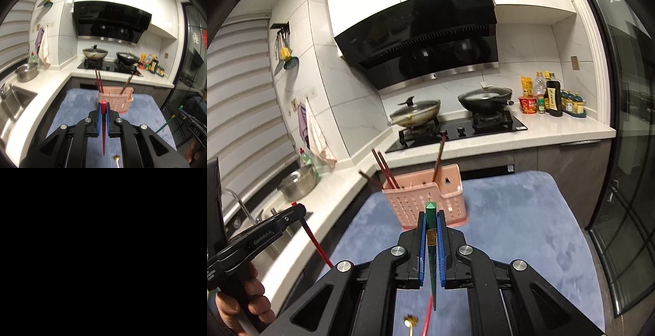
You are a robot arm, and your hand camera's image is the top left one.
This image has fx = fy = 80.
the depth at the spot at pixel 57,44? Tell me briefly. Roughly 58.6 cm from the viewpoint.
Where along the depth axis is the spot at pixel 116,70, counting from the camera? Tell me briefly. 87.7 cm.
Which would the camera see as farther away: the spot at pixel 150,45 or the spot at pixel 102,50? Answer in a sentence. The more distant is the spot at pixel 150,45.
Estimate the distance from the camera to the spot at pixel 83,17. Answer in a sentence. I'd say 65.4 cm.
Depth reading at the spot at pixel 126,41? Tell me briefly. Estimated at 102.7 cm.
Find the distance between the spot at pixel 163,93 and the camera. Tell me briefly. About 87.9 cm.
